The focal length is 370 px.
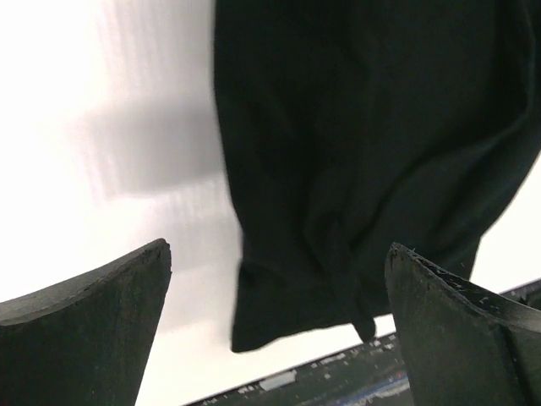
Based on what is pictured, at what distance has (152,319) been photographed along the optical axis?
13.1cm

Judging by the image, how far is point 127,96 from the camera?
16.9 cm

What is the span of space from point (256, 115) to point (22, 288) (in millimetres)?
145

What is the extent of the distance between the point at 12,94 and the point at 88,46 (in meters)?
0.036

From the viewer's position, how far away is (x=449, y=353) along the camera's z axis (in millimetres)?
85

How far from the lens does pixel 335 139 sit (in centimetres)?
21.3

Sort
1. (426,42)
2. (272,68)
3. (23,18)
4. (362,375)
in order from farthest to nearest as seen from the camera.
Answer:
1. (362,375)
2. (426,42)
3. (272,68)
4. (23,18)

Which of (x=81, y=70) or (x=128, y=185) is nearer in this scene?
(x=81, y=70)

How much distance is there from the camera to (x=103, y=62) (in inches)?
6.34

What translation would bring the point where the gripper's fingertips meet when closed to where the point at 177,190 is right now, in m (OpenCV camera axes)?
(-0.051, -0.025, 0.047)

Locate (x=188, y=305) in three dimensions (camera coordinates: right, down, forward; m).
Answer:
(-0.050, 0.063, 0.228)

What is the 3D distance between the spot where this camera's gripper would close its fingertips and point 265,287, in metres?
0.094

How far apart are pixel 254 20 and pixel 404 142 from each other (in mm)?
124

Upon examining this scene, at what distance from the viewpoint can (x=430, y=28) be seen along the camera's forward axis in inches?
8.31

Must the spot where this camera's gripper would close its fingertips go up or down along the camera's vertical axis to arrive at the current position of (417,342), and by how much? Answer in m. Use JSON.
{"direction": "down", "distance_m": 0.024}

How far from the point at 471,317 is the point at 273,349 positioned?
21.8cm

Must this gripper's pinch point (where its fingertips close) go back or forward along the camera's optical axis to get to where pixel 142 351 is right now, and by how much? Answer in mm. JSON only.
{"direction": "back", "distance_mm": 26}

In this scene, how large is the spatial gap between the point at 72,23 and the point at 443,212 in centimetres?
26.0

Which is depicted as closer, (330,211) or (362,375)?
(330,211)

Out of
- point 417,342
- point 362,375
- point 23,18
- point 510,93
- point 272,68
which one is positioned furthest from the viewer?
point 362,375

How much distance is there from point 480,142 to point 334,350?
0.655ft

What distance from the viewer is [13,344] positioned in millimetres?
68

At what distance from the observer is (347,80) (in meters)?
0.201

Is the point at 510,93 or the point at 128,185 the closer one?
the point at 128,185

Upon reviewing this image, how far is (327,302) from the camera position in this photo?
26.2cm

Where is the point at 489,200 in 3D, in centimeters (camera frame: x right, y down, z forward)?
(17.2, -0.2, 27.5)

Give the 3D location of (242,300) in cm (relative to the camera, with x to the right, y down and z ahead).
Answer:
(-1.8, 6.3, 23.5)
